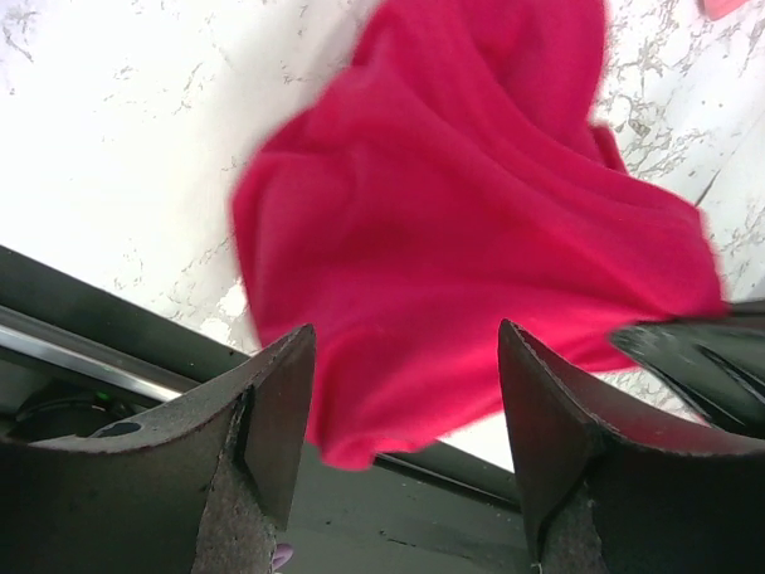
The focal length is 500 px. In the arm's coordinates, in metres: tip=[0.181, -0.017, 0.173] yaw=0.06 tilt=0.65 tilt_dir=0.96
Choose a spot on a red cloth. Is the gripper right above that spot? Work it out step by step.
Red cloth: pixel (446, 196)
Going straight down, the gripper lands at: (296, 221)
Gap right in the picture ~ 0.064 m
Gap up in the picture ~ 0.016 m
Picture right, in the arm's axes = (cos(yaw), sin(yaw)) = (cos(0.06), sin(0.06)) = (0.998, 0.060)
Picture up, in the arm's axes = (-sin(yaw), cos(yaw)) = (-0.060, 0.998)
Move = gap right * picture right + gap up * picture up = 0.064 * (0.998, 0.060) + 0.016 * (-0.060, 0.998) = (0.063, 0.020) m
New position = tip + move = (0.181, -0.017) + (0.063, 0.020) = (0.244, 0.003) m
Distance to move = sqrt(0.063**2 + 0.020**2) = 0.066 m
Lined up (within 0.02 m)? 0.066 >= 0.02, so no
